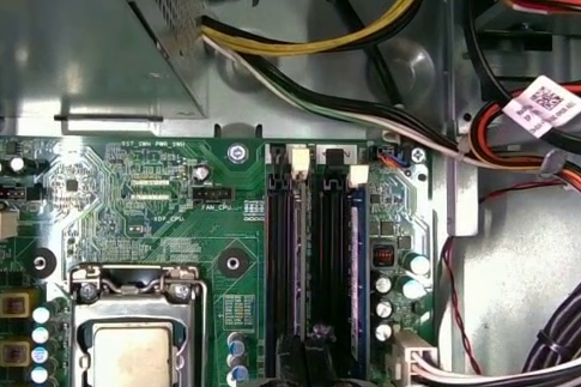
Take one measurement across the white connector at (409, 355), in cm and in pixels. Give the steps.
Actual size ≈ 1.9 cm
Edges: (394, 382), (420, 337)
Size in pixels = √((420 - 394)² + (382 - 337)²) = 52 px
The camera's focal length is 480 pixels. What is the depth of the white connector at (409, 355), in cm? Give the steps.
Depth = focal length · actual size / size in pixels = 480 · 1.9 / 52 = 17.5 cm
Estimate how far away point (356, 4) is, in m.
0.205
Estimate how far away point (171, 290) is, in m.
0.184
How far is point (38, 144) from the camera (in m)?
0.186
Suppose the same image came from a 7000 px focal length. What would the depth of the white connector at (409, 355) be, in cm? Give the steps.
Depth = focal length · actual size / size in pixels = 7000 · 1.9 / 52 = 255.8 cm
